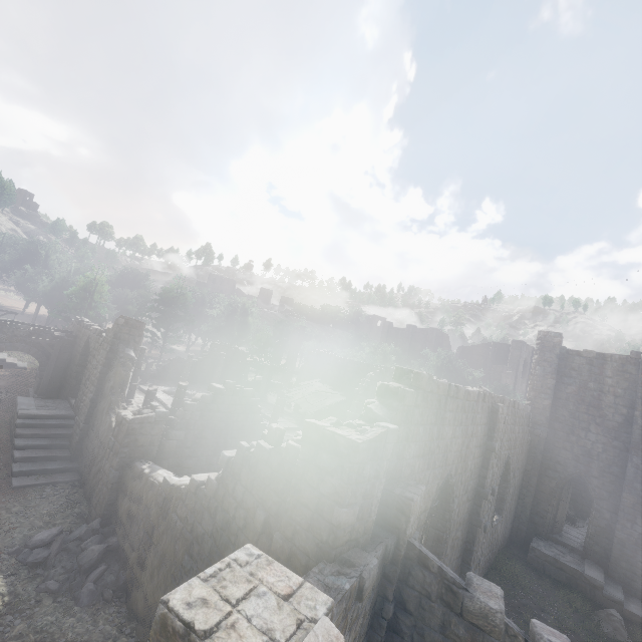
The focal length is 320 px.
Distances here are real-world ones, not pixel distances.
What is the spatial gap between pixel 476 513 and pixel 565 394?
12.1 m

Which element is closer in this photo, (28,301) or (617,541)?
(617,541)

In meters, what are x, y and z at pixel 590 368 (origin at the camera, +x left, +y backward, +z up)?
(-16.20, -19.31, -2.87)

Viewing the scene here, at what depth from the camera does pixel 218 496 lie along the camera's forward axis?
825 centimetres

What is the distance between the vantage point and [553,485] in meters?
19.1

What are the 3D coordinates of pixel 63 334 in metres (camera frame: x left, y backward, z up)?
(17.50, -21.83, -0.92)

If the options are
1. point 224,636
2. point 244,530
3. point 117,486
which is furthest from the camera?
point 117,486

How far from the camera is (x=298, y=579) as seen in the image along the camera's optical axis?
3725 mm

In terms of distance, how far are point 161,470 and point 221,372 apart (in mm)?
26530

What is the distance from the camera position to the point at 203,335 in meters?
67.9

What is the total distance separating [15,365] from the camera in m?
26.7

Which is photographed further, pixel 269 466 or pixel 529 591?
pixel 529 591

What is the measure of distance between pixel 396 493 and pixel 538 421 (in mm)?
17847

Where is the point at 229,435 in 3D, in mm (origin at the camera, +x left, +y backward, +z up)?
(4454, -15578, -5574)

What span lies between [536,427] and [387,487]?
700 inches

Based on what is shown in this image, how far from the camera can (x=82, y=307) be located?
31.4 m

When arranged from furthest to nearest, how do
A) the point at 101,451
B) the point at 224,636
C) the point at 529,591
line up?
1. the point at 529,591
2. the point at 101,451
3. the point at 224,636

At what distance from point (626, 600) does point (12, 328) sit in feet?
118

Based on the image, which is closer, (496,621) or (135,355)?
(496,621)

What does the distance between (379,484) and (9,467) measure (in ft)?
57.0

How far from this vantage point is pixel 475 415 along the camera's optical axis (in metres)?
11.3

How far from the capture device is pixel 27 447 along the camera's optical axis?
14.9m

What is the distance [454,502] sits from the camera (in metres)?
10.9
